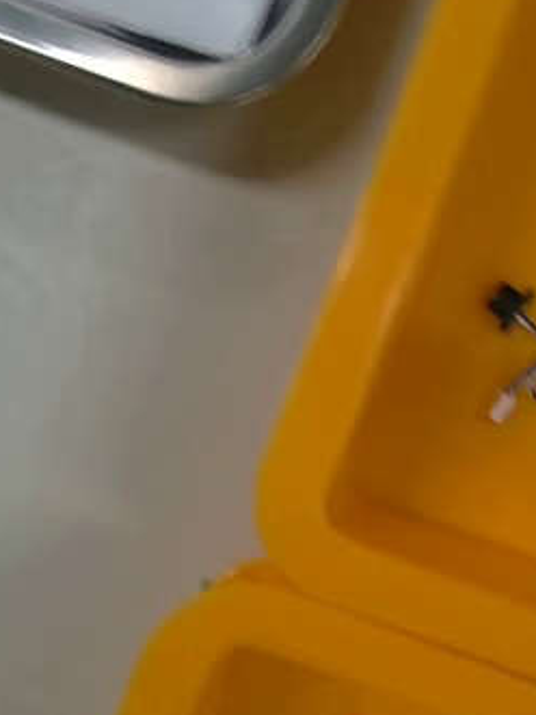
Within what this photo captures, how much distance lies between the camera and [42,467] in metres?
0.255

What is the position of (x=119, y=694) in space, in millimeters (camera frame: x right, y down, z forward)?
(-45, 101, 250)

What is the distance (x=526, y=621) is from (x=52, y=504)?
141 mm

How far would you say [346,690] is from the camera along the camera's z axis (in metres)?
0.248

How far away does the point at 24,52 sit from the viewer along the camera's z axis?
0.823ft

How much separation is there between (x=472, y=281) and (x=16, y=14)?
0.492 feet

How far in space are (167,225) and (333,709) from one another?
0.153 m

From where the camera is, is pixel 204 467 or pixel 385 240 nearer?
pixel 385 240

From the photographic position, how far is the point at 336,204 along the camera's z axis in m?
0.257

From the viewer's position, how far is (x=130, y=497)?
0.253 metres

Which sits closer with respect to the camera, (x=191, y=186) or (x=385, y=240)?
(x=385, y=240)

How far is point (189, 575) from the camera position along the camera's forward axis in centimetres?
25.1

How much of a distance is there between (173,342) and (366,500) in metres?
0.073

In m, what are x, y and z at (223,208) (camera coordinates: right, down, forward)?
(-0.013, -0.043, 0.259)

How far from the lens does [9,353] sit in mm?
258

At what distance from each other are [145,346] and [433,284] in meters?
0.086

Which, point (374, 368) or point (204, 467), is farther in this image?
point (204, 467)

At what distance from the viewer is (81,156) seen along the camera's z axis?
26.2cm

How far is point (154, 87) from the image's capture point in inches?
9.59

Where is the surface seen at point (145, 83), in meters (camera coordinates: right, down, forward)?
(-0.033, -0.074, 0.244)

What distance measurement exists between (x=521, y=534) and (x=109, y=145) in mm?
168
